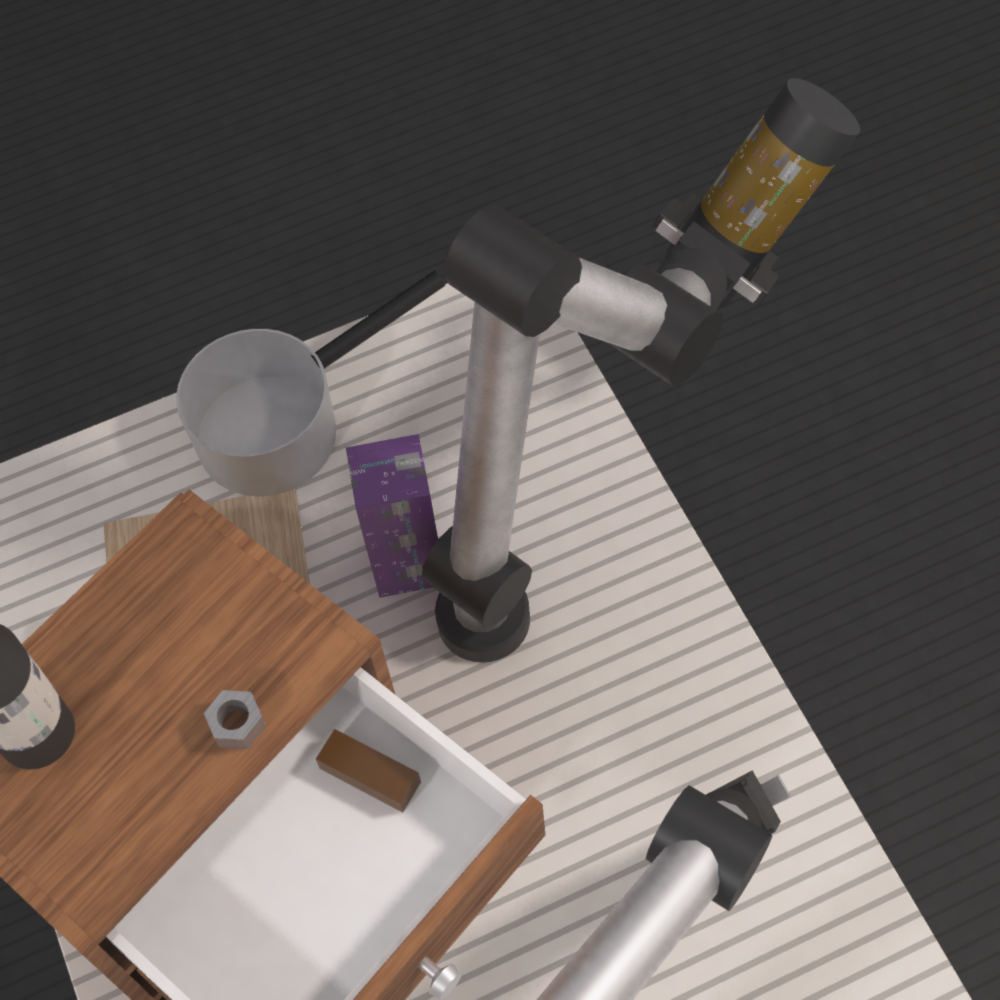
**which one closer to camera, the block @ x=368, y=770 or the pot @ x=272, y=400? Use a full sentence.**
Of the two, the block @ x=368, y=770 and the pot @ x=272, y=400, the one nearest the camera is the block.

**Where along the depth axis is the bottle @ x=775, y=171, counting from the camera? Use a full sentence.**
The camera sees the bottle @ x=775, y=171 at a depth of 1.68 m.

**From the camera's point of view, is the box @ x=393, y=511 or the spot at x=38, y=794 farther away? Use a full sentence.**
Between the spot at x=38, y=794 and the box @ x=393, y=511, the greater distance from the camera belongs to the box @ x=393, y=511.

**Quick one: depth of the spot at x=259, y=60? Use a full sentence.**
From where the picture was taken, the spot at x=259, y=60 is about 3.41 m away.

**Estimate depth: the spot at x=192, y=691. Use a full sentence.**
In this image, the depth of the spot at x=192, y=691 is roughly 1.30 m.

**Distance of the box @ x=393, y=511 relative to the pot @ x=272, y=400? Use a full sentence.**
Taking depth into account, the pot @ x=272, y=400 and the box @ x=393, y=511 are 0.36 m apart.

**Does the spot at x=243, y=996 appear closer to the camera than the spot at x=391, y=577 in this picture?**
yep

**the spot at x=293, y=907 or the spot at x=227, y=432 nearer to camera
Use a full sentence.**
Of the spot at x=227, y=432 and the spot at x=293, y=907, the one nearer the lens is the spot at x=293, y=907.

